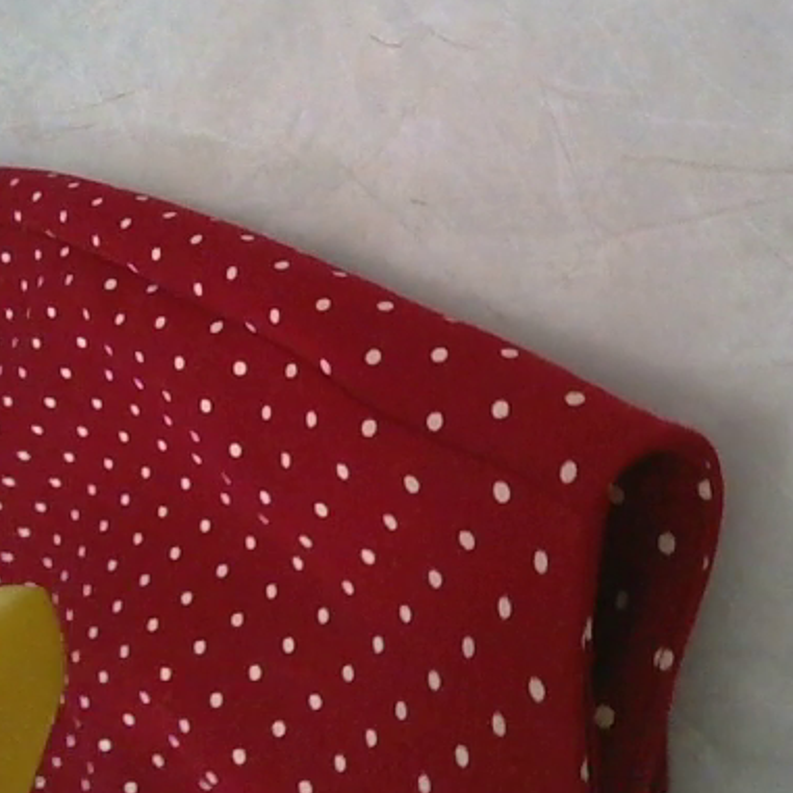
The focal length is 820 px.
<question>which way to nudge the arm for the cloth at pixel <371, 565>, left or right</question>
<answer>left</answer>
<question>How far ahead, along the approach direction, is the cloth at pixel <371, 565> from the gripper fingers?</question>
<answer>2 in</answer>
